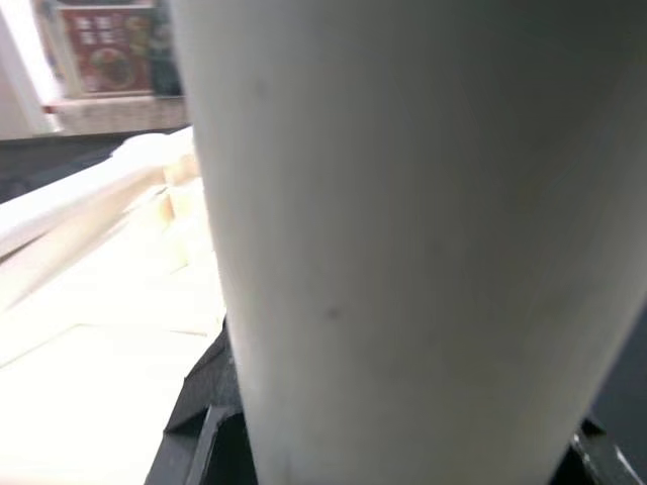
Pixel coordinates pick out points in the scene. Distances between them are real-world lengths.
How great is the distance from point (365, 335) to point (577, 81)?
0.139 ft

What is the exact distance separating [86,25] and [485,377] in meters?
1.05

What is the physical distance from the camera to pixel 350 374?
0.07 metres

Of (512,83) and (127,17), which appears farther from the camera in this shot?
(127,17)

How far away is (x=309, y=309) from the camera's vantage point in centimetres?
6.1

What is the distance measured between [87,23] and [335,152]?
3.381 ft

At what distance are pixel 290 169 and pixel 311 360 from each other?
3.2 cm

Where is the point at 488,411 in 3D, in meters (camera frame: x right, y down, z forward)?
(0.027, 0.030, 0.068)

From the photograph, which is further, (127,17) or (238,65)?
(127,17)

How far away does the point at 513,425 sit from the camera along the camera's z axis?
2.74 inches

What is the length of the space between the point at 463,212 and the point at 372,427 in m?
0.04

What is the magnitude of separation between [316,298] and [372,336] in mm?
10

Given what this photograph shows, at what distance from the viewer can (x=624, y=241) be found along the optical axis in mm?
56

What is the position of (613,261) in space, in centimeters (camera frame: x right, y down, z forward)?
(4.1, 0.4, 5.7)

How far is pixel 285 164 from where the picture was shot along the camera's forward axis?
0.05 meters

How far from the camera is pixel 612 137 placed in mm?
49

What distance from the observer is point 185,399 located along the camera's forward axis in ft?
0.23

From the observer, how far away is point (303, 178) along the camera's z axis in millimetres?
51

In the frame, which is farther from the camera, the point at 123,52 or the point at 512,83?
the point at 123,52

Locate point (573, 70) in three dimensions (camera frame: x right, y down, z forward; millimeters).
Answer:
(28, -18, 45)

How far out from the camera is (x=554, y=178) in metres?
0.05
